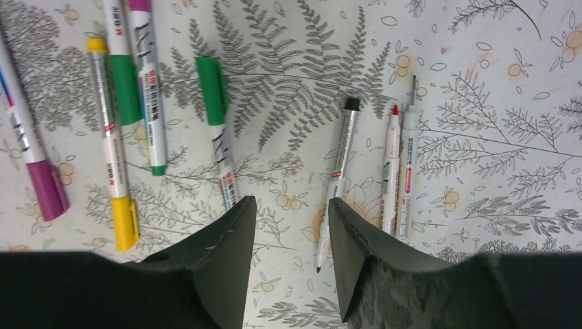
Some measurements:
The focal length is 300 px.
The actual distance between the capped pens located at (125, 78) and the spot at (250, 26) is close to 8 centimetres.
The actual distance between the spot at (375, 263) and the spot at (198, 216) is close to 17 centimetres.
The actual distance between the spot at (234, 158) and the spot at (112, 65) is close to 9 centimetres.
The actual distance between the spot at (447, 200) and the spot at (182, 94) is close to 21 centimetres.
In camera coordinates, the capped pens located at (125, 78) has a depth of 18 centimetres.
The spot at (198, 216) sits 22 centimetres from the camera.
Looking at the spot at (375, 263) and the spot at (112, 65), what sits nearer the lens is the spot at (375, 263).
The estimated depth of the spot at (250, 26) from the camera is 18 centimetres.
